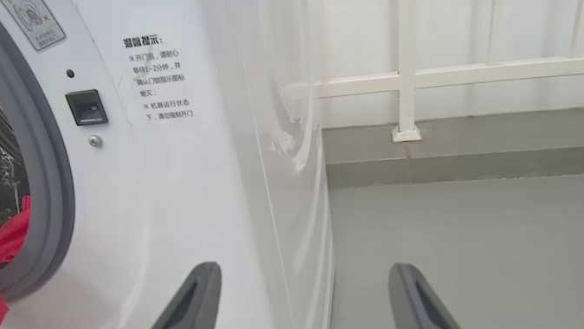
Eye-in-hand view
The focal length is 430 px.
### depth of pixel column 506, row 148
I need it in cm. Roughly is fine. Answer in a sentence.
From the lens, pixel column 506, row 148 is about 106 centimetres away.

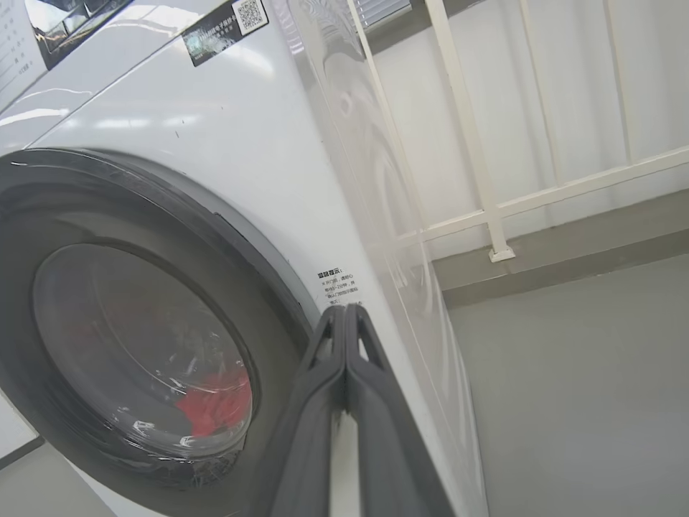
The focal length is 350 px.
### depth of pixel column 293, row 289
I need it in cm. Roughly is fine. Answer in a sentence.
From the lens, pixel column 293, row 289 is about 29 centimetres away.

